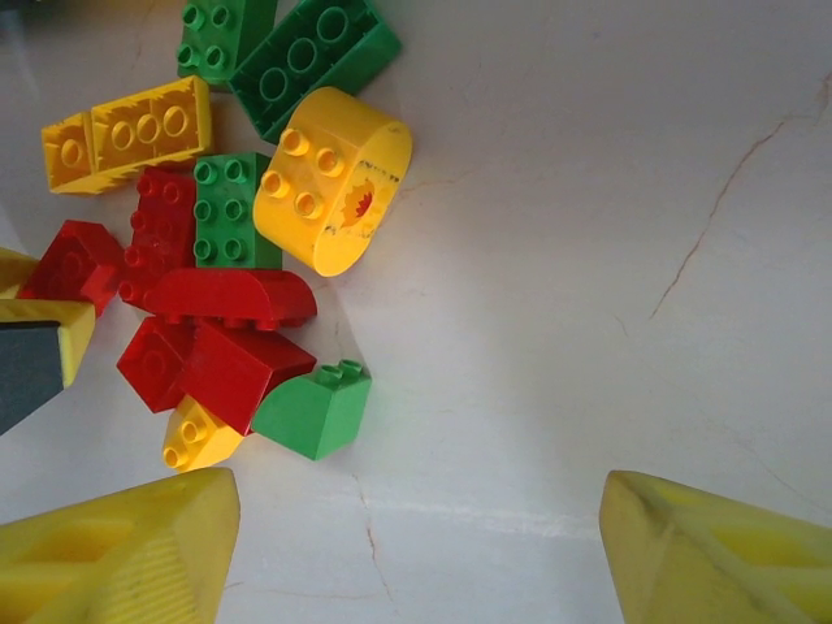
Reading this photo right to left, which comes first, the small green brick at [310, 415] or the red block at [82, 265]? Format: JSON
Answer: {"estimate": "the small green brick"}
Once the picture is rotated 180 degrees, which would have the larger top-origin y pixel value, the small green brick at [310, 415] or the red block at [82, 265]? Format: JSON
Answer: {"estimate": "the red block"}
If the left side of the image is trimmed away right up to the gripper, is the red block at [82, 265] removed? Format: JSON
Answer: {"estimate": "yes"}
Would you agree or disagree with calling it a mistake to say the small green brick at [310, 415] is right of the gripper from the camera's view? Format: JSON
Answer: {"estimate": "agree"}
